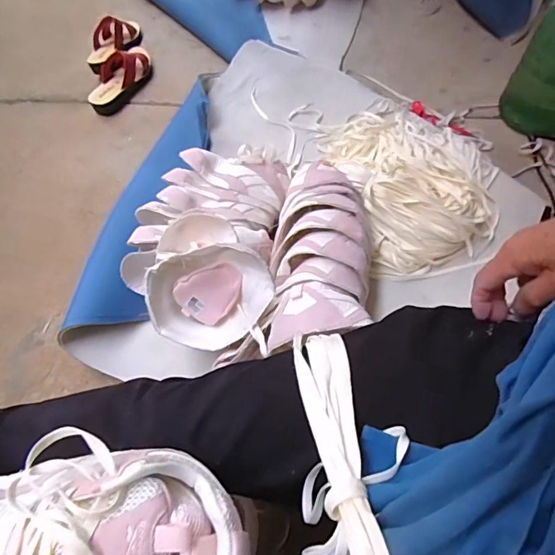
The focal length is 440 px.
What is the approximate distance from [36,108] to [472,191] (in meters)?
1.048

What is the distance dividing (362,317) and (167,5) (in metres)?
1.256

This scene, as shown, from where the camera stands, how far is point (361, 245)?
2.333ft

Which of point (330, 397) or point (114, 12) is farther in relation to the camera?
point (114, 12)

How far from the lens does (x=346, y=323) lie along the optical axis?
1.748 feet

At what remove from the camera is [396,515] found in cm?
28.8

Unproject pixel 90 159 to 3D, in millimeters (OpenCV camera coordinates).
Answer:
(-430, -273, 1015)

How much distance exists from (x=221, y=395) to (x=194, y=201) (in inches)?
15.36

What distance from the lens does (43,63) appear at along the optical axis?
1.349 meters

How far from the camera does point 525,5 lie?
4.452 feet

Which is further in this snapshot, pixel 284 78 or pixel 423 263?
pixel 284 78

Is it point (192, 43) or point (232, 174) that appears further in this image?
point (192, 43)

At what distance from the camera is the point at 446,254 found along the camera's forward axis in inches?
32.50

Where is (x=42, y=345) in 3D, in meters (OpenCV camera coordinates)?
(-0.423, 0.122, 0.795)

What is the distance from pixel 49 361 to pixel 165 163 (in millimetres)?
415

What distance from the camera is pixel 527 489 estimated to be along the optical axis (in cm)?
25.0

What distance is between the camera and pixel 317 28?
1238 mm

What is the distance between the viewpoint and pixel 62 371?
765mm

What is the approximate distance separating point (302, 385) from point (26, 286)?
2.348 feet

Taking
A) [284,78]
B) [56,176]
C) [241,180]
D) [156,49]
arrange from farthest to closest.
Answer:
[156,49]
[284,78]
[56,176]
[241,180]

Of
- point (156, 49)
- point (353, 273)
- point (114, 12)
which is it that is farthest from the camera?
point (114, 12)

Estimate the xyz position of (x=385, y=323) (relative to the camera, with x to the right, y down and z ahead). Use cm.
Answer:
(10.9, 4.7, 44.5)

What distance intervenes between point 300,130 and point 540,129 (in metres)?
0.541
